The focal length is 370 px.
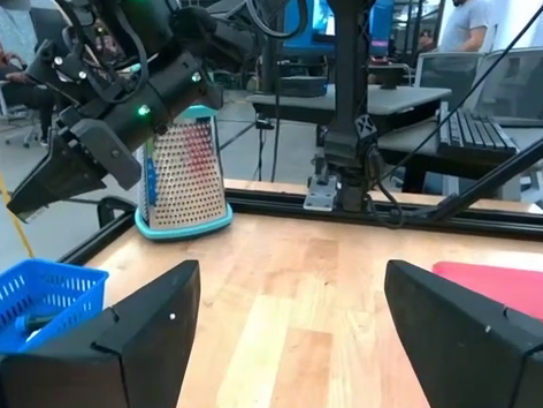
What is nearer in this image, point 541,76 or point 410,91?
point 410,91

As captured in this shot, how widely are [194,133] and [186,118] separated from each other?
0.027 m

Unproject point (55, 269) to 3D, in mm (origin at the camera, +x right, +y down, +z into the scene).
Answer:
(-239, 72, 401)

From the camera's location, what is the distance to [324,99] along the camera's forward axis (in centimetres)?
109.9

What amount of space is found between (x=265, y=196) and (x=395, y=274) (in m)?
0.628

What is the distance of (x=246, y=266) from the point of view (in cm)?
52.1

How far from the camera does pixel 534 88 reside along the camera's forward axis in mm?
1742

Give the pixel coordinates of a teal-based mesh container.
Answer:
[183, 170]

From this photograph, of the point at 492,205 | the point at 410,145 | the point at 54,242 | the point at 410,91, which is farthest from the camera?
the point at 54,242

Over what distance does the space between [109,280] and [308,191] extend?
395 millimetres

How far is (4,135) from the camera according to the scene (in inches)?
177.13

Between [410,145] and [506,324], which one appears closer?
[506,324]

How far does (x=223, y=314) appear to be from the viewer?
0.424 meters

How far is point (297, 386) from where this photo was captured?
1.101ft

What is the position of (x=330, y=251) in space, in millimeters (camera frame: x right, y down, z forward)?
(89, 72, 565)

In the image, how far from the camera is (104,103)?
30.6 cm

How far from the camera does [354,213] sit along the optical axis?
0.658 meters

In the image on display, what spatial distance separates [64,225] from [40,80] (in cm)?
255.3
